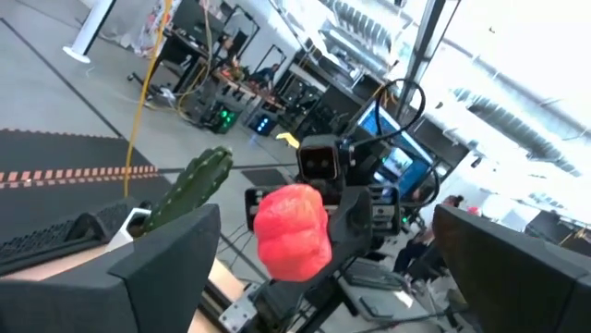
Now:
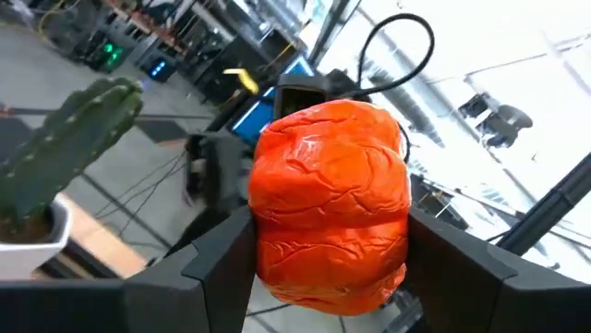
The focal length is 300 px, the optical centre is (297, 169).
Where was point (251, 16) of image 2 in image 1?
[341, 66]
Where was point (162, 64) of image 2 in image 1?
[266, 120]
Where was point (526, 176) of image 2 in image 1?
out of view
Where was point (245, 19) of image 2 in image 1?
[336, 70]
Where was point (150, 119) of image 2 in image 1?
[256, 169]
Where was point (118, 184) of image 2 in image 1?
[228, 225]
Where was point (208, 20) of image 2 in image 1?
[303, 76]
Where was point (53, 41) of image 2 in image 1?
[186, 114]
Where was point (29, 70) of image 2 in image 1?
[171, 139]
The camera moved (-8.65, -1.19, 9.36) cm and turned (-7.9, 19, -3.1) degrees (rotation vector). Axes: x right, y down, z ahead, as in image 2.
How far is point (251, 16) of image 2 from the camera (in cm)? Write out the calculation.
In image 1: (341, 66)
Lens distortion: small
With the camera's turn undone = (341, 66) rotated by (7.9, -19, 3.1) degrees = (247, 16)
Parallax in x = 247 - 251 = -4 px, too small to triangulate
Depth ≈ 482.2 cm
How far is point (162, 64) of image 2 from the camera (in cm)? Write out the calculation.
In image 1: (266, 120)
Lens distortion: small
With the camera's turn undone = (266, 120) rotated by (7.9, -19, 3.1) degrees = (159, 64)
Parallax in x = 159 - 162 = -3 px, too small to triangulate
Depth ≈ 493.0 cm
